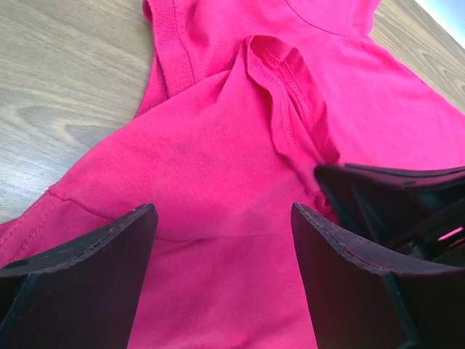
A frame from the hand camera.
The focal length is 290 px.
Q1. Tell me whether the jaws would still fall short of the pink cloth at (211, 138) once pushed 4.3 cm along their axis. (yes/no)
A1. yes

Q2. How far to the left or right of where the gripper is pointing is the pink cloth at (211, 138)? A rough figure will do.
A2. 1 cm to the left, more or less.

